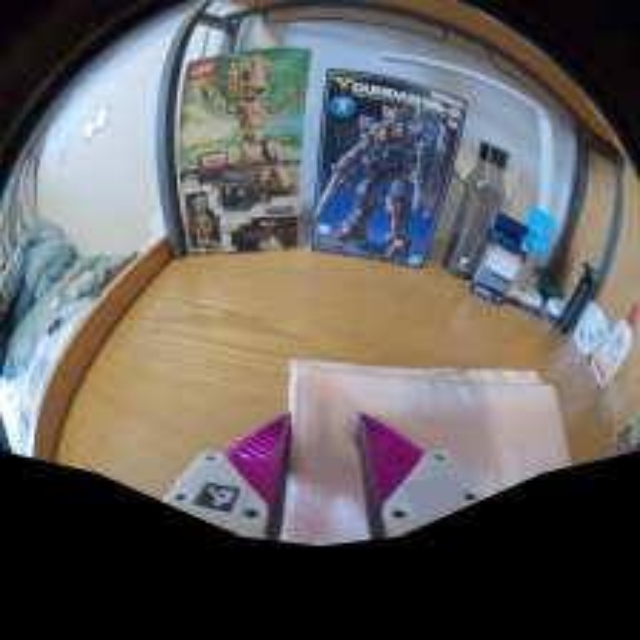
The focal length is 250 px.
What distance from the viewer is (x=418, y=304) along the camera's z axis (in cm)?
33.7

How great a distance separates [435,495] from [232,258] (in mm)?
406

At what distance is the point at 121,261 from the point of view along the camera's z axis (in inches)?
24.47

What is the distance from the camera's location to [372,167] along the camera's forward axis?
0.979 ft

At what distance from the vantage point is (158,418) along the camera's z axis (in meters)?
0.185

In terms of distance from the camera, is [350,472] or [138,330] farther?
[138,330]

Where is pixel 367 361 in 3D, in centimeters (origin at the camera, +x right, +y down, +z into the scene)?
(4.9, 4.4, 25.9)

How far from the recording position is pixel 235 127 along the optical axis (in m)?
0.266

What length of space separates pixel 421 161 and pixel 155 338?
41.9cm

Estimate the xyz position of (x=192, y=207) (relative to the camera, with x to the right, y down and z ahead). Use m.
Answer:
(-0.207, -0.182, 0.337)

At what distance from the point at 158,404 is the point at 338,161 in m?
0.370

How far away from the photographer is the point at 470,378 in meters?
0.242

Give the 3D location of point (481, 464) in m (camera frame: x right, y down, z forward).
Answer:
(0.151, 0.136, 0.165)

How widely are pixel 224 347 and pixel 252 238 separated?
0.693ft

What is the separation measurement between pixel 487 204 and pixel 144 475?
22.25 inches

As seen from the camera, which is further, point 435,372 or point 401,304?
point 401,304

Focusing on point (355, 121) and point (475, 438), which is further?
point (355, 121)

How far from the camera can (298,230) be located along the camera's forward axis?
43.3cm

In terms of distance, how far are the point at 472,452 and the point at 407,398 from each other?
0.297ft

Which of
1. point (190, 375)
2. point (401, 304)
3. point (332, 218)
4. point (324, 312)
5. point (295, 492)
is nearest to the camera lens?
point (295, 492)

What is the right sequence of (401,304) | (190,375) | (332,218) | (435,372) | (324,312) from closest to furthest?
(190,375), (435,372), (324,312), (401,304), (332,218)

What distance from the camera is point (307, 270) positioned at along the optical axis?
0.374 m

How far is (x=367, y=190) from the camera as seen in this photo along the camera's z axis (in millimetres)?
326
